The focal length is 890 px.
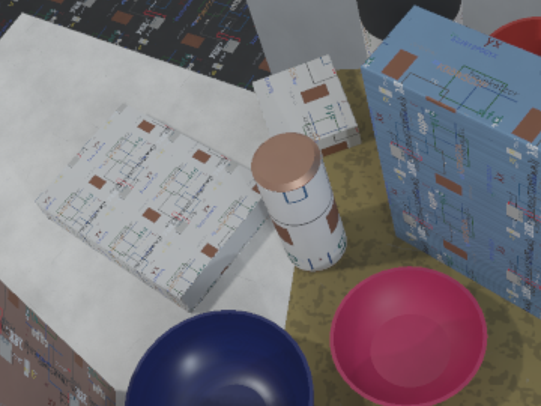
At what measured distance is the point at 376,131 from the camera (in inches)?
24.87

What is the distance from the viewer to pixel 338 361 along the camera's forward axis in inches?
26.53

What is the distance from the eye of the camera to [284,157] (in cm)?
66.0

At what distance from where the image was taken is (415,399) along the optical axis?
0.66 m

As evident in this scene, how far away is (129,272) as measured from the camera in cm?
79.6

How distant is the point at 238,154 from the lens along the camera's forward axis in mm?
843

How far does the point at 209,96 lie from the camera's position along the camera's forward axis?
2.916 feet

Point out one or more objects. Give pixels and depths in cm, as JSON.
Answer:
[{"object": "box", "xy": [308, 106], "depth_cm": 81.6}, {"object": "bowl", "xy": [220, 405], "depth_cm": 70.6}]

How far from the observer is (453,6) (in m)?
0.66
